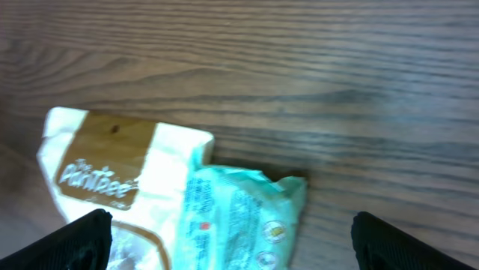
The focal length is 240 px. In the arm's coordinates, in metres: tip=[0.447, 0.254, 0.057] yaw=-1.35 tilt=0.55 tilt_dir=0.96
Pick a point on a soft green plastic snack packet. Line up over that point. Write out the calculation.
Soft green plastic snack packet: pixel (242, 209)
Going straight down, the gripper lands at: (262, 199)
Offset right in the image ≈ -0.012 m
Offset up in the image ≈ -0.008 m
Image right, in the arm's axes = (cos(yaw), sin(yaw)) = (cos(-1.35), sin(-1.35)) = (0.219, -0.976)
Image up, in the arm's axes = (-sin(yaw), cos(yaw)) = (0.976, 0.219)
Move = offset right × image right + offset up × image up = -0.012 × (0.219, -0.976) + (-0.008) × (0.976, 0.219) = (-0.010, 0.010) m
Goal = tip + move = (0.447, 0.254) + (-0.010, 0.010) = (0.437, 0.264) m
Distance to move = √((-0.010)² + 0.010²) = 0.014 m
Lined up before the move (within 0.02 m)? 0.014 < 0.02, so yes
